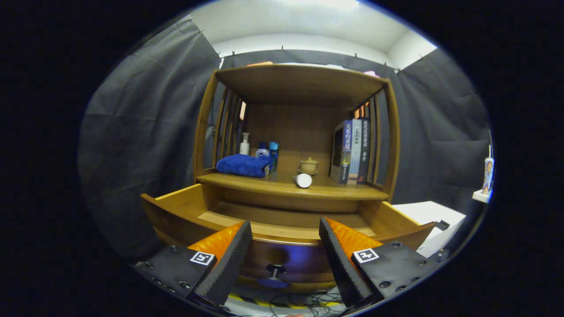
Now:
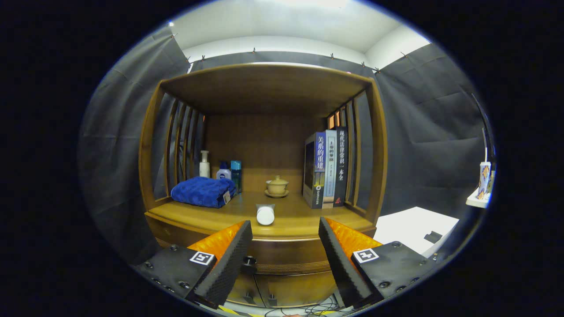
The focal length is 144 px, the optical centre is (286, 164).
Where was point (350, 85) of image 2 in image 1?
[370, 84]
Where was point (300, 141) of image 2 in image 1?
[330, 129]
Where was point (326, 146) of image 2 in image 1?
[352, 131]
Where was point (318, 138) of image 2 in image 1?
[346, 124]
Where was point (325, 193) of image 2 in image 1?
[350, 170]
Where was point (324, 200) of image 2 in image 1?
[349, 177]
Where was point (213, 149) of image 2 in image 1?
[253, 133]
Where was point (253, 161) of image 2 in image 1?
[288, 144]
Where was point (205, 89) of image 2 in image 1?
[254, 80]
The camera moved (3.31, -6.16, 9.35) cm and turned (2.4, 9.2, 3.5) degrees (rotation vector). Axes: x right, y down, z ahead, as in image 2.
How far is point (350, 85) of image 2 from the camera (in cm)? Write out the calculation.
Match in image 1: (370, 84)
Lens distortion: too large to triangulate
Estimated depth ≈ 29.7 cm
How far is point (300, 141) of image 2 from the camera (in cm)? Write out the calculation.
Match in image 1: (330, 129)
Lens distortion: too large to triangulate
Estimated depth ≈ 58.9 cm
